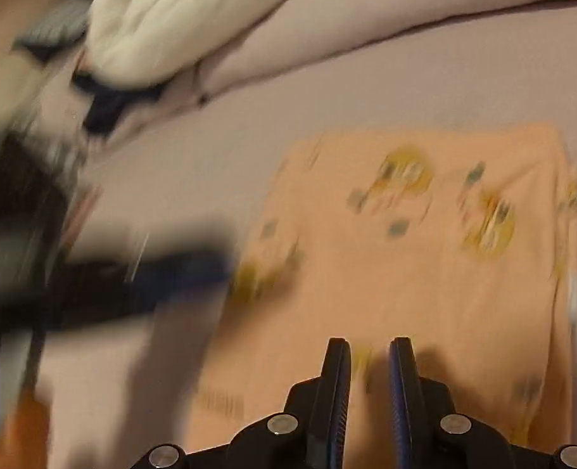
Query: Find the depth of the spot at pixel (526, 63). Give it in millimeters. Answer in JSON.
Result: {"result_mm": 187}
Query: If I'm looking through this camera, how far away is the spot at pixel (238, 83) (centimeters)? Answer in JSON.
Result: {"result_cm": 44.5}
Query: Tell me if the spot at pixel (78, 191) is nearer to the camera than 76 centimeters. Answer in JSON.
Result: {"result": true}
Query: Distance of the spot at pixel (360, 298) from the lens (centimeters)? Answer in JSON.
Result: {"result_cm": 13.4}
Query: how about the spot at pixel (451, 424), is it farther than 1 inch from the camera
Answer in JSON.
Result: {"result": true}
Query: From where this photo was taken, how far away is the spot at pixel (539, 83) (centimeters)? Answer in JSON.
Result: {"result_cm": 17.1}
